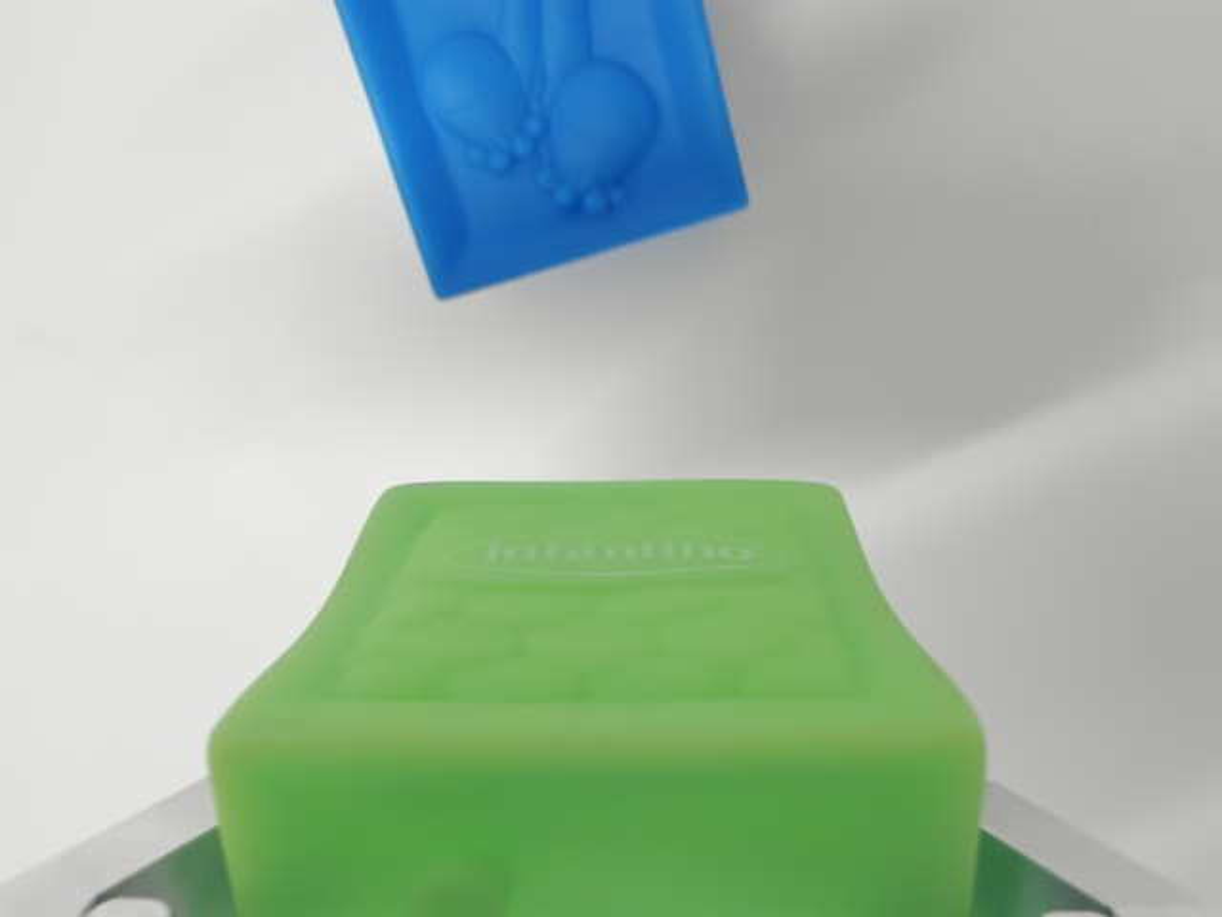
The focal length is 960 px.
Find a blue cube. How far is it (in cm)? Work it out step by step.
Location: (558, 132)
Edge pixels: (388, 150), (713, 51)
Apparent span = sqrt((713 - 388)^2 + (150 - 51)^2) = 340 px
Physical span: about 5.3 cm
Distance from the camera = focal length * physical span / apparent span = 960 * 5.3 / 340 = 15.0 cm
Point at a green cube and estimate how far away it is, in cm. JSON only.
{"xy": [506, 784], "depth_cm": 7.6}
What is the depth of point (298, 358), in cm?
21.5
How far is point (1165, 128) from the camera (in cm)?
20.0
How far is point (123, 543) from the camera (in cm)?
22.9
